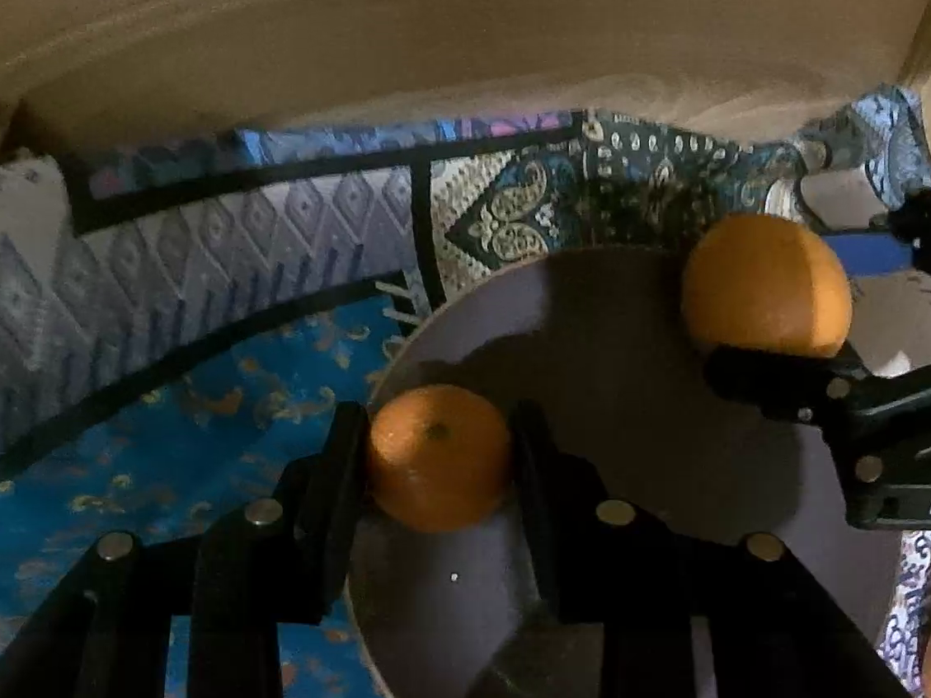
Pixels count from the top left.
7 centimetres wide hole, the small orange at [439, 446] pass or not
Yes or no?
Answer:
Yes
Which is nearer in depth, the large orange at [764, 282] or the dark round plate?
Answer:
The dark round plate
